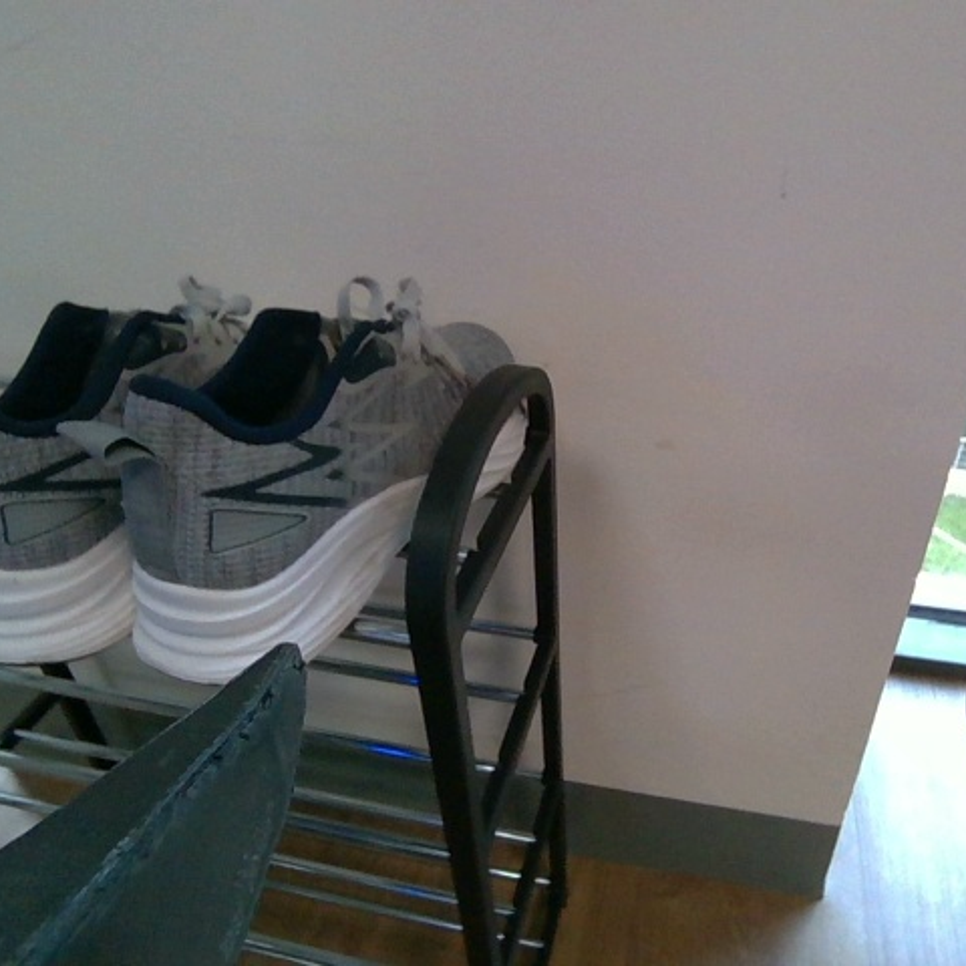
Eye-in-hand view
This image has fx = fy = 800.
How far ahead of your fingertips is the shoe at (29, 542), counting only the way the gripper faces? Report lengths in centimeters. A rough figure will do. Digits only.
17
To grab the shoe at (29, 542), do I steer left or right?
left
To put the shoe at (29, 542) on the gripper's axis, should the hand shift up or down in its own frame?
down
